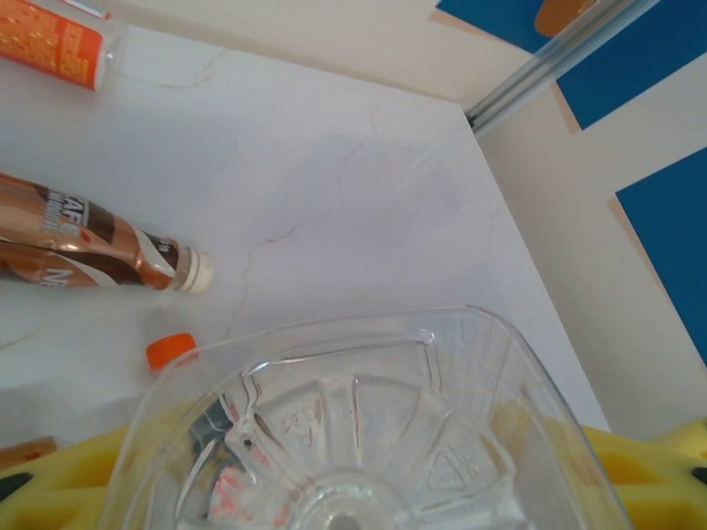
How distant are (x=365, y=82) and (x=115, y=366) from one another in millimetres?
476

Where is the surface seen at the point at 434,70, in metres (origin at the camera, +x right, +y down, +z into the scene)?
(0.118, -0.285, 0.634)

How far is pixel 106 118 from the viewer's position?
347mm

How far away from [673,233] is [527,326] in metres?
0.243

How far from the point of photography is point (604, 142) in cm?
65.1

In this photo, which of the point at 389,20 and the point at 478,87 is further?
the point at 478,87

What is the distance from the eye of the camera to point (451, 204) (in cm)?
59.8

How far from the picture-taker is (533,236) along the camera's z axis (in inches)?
29.39

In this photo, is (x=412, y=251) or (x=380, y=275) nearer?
(x=380, y=275)

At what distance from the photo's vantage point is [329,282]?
0.417 meters

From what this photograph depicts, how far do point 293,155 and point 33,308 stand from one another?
27.2 centimetres

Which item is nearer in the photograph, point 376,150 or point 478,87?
point 376,150

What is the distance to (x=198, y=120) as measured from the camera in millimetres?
401

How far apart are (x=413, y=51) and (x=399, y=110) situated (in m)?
0.079

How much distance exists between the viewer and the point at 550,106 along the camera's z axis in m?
0.706

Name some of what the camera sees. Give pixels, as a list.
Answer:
- clear bottle (366, 420)

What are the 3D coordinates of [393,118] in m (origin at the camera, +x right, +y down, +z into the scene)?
(0.055, -0.202, 0.600)

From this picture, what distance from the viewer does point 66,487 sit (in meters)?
0.061
